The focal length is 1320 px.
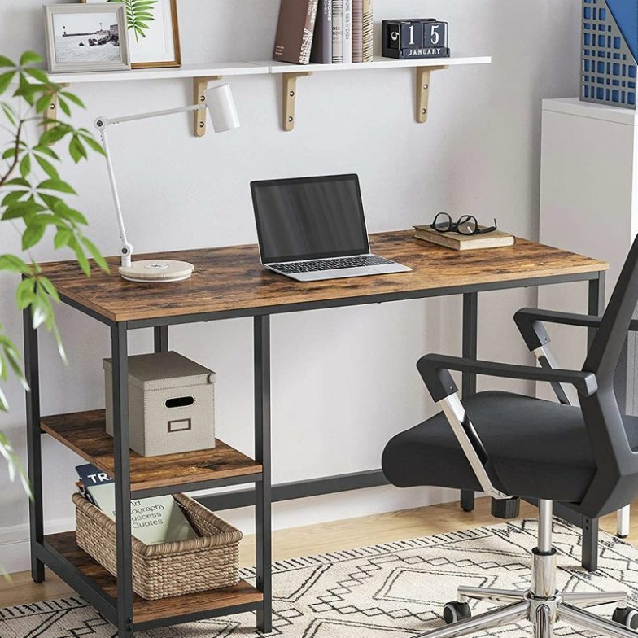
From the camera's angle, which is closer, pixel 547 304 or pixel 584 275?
pixel 584 275

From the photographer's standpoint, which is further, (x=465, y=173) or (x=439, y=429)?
(x=465, y=173)

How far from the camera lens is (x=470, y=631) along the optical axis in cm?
272

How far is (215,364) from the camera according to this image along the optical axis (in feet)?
11.4

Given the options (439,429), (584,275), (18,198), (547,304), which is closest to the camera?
(18,198)

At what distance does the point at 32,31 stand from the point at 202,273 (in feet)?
2.31

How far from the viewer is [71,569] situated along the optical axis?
3076 mm

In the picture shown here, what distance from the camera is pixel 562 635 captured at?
2.94 meters

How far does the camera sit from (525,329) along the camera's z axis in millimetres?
2888

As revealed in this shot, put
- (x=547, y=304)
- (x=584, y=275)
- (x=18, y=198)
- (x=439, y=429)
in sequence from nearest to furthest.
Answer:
1. (x=18, y=198)
2. (x=439, y=429)
3. (x=584, y=275)
4. (x=547, y=304)

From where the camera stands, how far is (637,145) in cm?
335

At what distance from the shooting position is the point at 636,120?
3340 mm

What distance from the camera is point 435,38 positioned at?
3.42 metres

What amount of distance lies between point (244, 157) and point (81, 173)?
0.43m

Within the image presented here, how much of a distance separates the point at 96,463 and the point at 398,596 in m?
0.81

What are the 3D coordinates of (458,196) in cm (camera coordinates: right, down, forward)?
(39, -34, 367)

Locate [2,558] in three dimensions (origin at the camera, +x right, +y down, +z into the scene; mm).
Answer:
(-792, 598, 3319)

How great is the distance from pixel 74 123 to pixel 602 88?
4.69 feet

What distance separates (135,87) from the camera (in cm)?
323

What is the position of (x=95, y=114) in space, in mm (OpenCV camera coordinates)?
(-540, -495, 3196)

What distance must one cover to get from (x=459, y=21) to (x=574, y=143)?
46 centimetres

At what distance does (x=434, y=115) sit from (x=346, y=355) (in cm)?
70

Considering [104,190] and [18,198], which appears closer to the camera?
[18,198]
